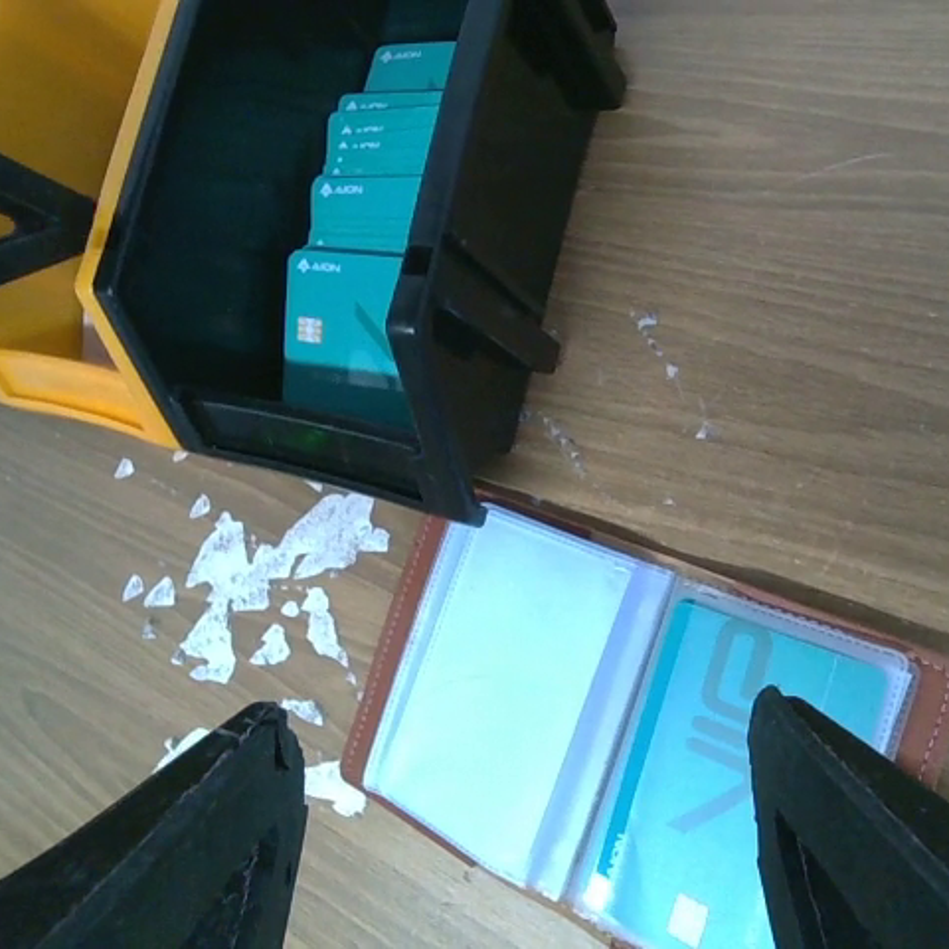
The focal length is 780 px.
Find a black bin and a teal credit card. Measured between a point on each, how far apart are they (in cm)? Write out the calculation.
Black bin: at (210, 222), depth: about 25.0 cm
Teal credit card: at (671, 880), depth: about 19.5 cm
Gap across the image: about 23.2 cm
Depth gap = 25.0 - 19.5 = 5.5 cm
Straight-line distance = sqrt(gap across the image^2 + depth gap^2) = sqrt(23.2^2 + 5.5^2) = 23.8 cm
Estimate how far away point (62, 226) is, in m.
0.239
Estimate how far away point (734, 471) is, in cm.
21.6
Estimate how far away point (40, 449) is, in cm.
35.8
